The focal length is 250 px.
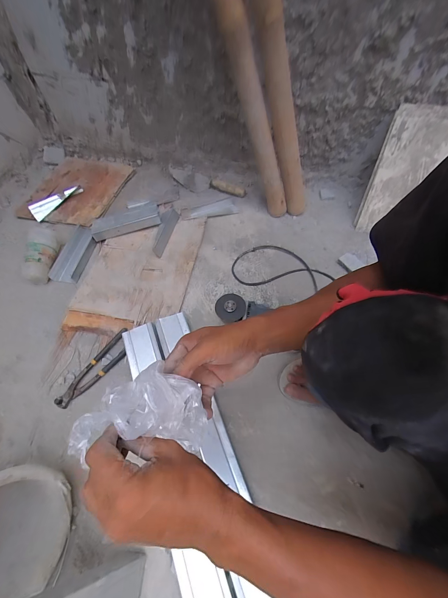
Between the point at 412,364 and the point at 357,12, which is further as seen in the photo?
the point at 357,12

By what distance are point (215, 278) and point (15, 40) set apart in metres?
1.03

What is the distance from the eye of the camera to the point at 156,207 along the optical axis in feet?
2.90

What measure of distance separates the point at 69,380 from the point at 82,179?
0.78 meters

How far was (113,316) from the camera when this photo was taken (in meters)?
0.68

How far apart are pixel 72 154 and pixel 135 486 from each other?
134.0 centimetres

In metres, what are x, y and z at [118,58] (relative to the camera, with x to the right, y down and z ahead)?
(-0.321, -0.734, 0.790)

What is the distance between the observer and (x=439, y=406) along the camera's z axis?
161 millimetres

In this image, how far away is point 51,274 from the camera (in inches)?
30.68

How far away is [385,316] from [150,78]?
0.97m

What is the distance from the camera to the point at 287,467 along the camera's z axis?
1.690ft

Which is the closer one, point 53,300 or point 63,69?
point 53,300

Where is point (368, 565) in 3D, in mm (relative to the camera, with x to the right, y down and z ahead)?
(118, 217, 204)

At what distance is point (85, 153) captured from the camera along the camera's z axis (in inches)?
43.23

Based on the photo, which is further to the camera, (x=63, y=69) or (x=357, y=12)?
(x=63, y=69)

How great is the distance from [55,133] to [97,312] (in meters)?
0.90

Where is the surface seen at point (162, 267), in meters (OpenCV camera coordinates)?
(-0.184, -0.095, 0.773)

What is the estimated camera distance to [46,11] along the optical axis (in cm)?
76.9

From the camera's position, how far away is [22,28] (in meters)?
0.82

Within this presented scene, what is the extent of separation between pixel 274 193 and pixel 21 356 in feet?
2.78

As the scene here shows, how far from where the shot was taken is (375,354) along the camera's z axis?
0.586 feet

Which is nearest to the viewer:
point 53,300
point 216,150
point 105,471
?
point 105,471

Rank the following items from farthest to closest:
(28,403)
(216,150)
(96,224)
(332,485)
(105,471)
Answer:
(216,150), (96,224), (28,403), (332,485), (105,471)
